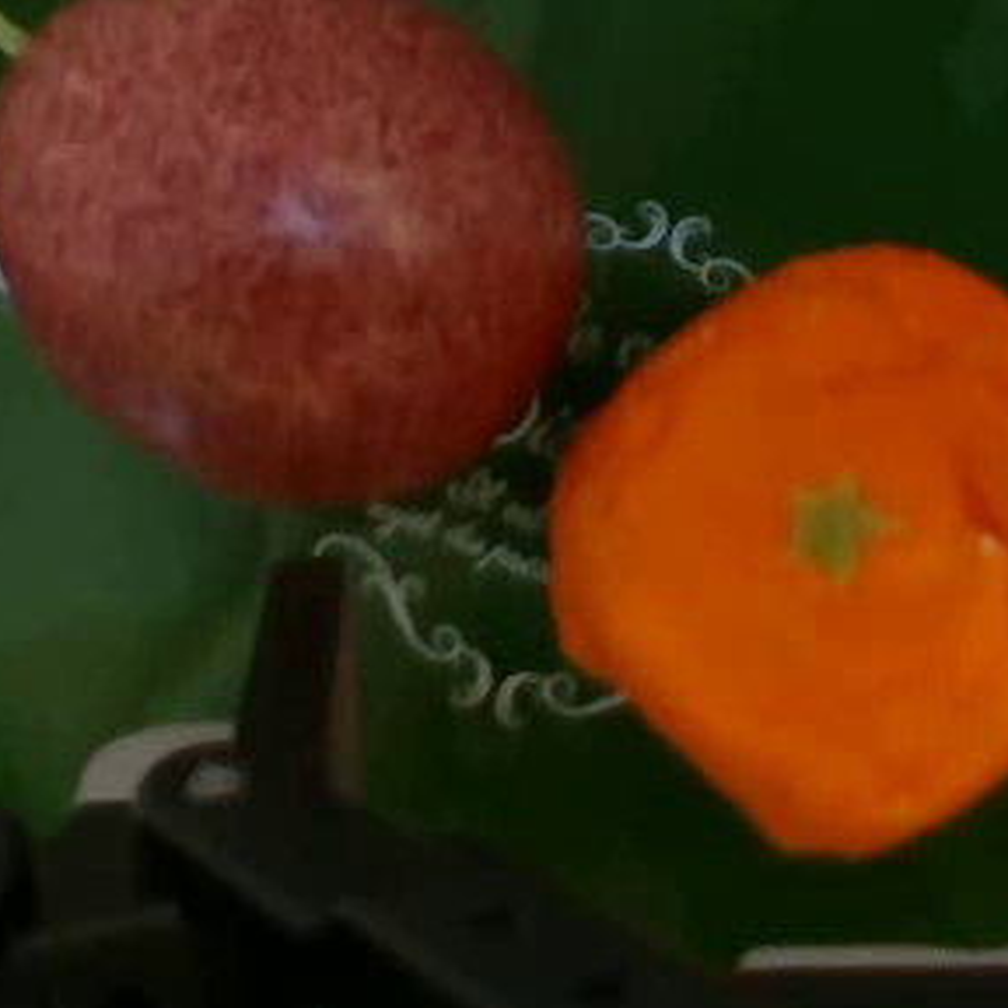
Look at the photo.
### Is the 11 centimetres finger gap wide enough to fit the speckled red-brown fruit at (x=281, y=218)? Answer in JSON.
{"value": true}

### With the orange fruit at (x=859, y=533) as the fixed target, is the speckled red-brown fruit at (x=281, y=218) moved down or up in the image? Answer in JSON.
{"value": "down"}

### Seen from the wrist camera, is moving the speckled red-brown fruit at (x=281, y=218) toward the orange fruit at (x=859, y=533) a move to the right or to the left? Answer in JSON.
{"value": "right"}

